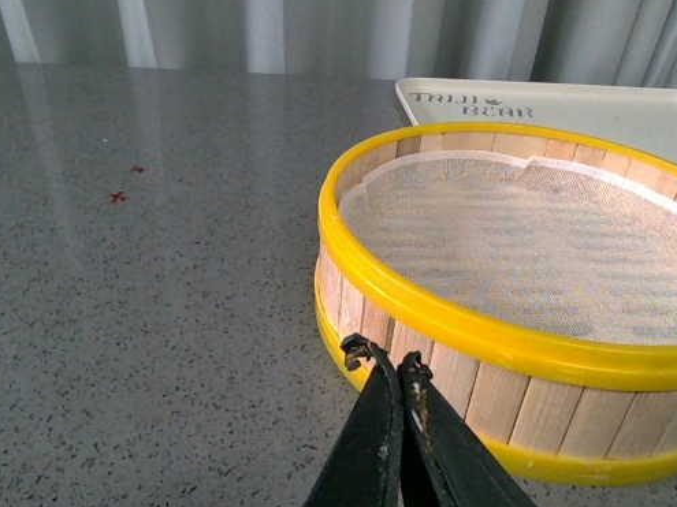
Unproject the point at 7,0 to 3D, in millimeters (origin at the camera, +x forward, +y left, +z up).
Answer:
(626, 380, 290)

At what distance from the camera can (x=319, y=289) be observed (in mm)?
273

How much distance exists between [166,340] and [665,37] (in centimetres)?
69.8

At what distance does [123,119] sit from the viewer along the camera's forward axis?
1.707 ft

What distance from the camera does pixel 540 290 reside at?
0.268 m

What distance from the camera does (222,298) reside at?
0.294 meters

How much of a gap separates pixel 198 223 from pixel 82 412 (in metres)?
0.162

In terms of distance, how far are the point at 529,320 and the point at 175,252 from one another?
20.6 centimetres

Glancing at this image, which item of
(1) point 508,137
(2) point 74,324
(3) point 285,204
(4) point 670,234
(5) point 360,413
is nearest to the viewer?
(5) point 360,413

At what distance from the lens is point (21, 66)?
2.165 feet

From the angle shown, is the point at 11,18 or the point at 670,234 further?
the point at 11,18

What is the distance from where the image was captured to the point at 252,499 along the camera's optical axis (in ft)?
0.640

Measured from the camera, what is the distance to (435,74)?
0.703 m

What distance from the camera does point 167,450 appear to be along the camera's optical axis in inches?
8.31

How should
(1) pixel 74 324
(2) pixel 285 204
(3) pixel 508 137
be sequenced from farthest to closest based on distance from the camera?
(2) pixel 285 204, (3) pixel 508 137, (1) pixel 74 324

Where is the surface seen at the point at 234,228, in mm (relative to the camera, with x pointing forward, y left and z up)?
(357, 68, 16)

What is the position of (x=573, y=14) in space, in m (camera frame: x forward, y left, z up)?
(0.673, -0.289, 0.294)

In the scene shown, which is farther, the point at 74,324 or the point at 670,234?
the point at 670,234

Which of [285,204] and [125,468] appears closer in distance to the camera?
[125,468]

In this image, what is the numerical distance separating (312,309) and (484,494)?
225 millimetres

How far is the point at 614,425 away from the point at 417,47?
1.889ft

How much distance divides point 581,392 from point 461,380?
0.132 feet

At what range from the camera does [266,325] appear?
0.277 m
